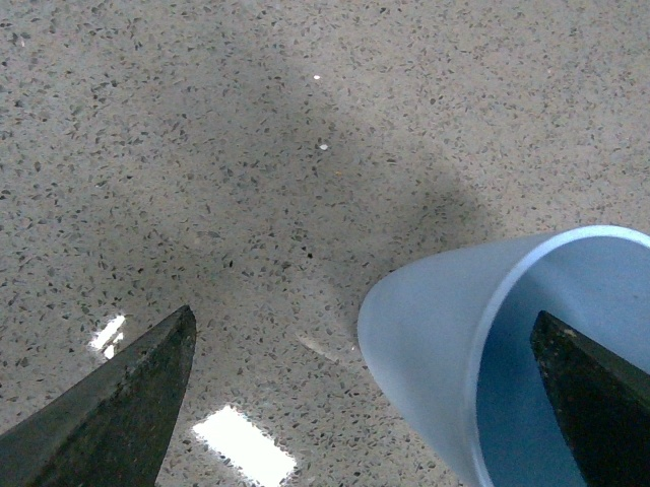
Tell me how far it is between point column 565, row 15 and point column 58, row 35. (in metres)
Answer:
0.268 metres.
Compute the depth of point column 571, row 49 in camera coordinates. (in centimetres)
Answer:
23.9 centimetres.
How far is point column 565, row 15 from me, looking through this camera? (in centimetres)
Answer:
24.1 centimetres.
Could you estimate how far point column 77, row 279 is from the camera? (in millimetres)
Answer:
154 millimetres.
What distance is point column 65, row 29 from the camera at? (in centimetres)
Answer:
15.9 centimetres.
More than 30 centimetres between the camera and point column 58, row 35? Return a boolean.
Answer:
False
